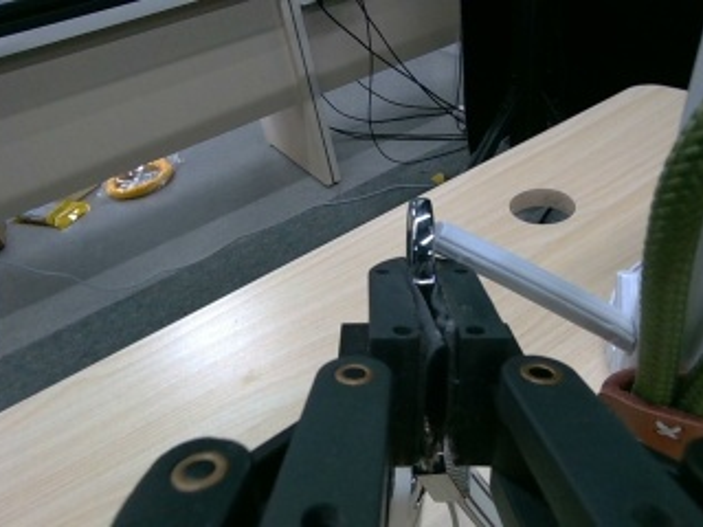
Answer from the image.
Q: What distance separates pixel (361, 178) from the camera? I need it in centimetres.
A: Roughly 175.4 centimetres from the viewpoint.
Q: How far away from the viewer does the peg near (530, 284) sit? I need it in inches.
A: The camera is 3.3 inches from the peg near (530, 284).
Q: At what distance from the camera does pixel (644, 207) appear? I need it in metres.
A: Estimated at 0.342 metres.
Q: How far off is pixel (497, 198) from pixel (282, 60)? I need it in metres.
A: 1.246 metres or so.
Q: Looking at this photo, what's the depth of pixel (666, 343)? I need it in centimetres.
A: Around 7.8 centimetres.
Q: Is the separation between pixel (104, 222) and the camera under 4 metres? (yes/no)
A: Yes.
